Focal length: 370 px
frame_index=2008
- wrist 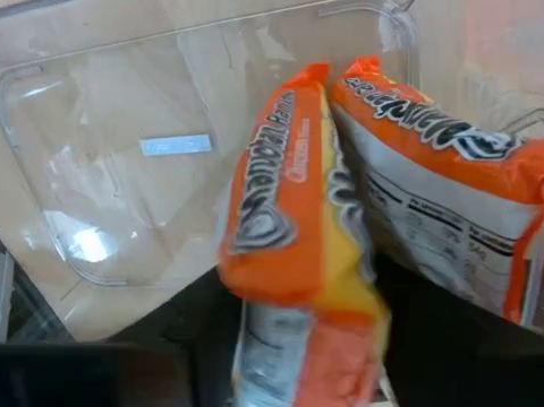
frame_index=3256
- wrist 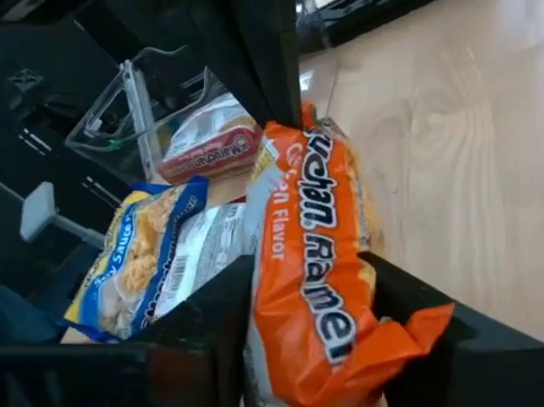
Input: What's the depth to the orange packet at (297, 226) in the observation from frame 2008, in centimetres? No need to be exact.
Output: 7 cm.
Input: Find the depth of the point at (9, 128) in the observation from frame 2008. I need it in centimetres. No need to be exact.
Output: 21 cm.
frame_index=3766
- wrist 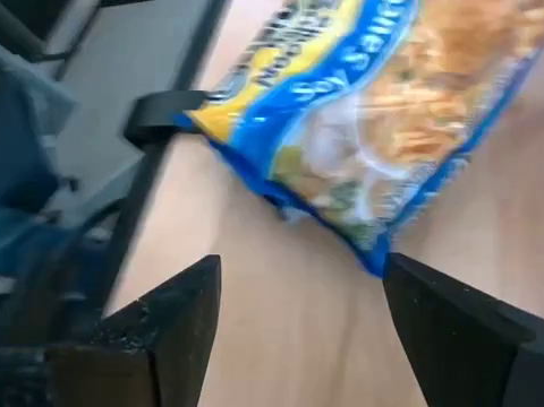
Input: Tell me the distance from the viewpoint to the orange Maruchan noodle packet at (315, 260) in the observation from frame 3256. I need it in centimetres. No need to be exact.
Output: 8 cm.
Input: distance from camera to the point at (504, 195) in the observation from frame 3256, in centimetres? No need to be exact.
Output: 18 cm.
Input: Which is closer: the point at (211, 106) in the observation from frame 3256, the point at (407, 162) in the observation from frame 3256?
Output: The point at (407, 162) in the observation from frame 3256.
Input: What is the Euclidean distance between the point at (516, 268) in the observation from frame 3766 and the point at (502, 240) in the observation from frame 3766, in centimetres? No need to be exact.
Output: 1 cm.
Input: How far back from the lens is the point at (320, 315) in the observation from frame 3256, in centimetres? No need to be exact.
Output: 7 cm.
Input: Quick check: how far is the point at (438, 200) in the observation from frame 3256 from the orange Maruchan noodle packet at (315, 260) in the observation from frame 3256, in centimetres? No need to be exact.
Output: 15 cm.
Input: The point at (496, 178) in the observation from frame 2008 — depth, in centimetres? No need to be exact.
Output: 7 cm.
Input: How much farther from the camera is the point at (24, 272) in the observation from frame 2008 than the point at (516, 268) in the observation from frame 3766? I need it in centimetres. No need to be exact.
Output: 14 cm.
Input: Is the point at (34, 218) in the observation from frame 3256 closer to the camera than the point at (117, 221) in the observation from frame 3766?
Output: No.
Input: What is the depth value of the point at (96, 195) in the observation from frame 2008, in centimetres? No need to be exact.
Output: 22 cm.
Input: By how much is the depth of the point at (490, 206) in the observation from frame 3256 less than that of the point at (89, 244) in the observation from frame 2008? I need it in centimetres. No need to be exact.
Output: 6 cm.
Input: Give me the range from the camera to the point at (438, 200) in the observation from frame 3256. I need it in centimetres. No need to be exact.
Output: 20 cm.
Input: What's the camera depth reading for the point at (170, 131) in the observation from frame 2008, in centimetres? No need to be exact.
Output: 20 cm.
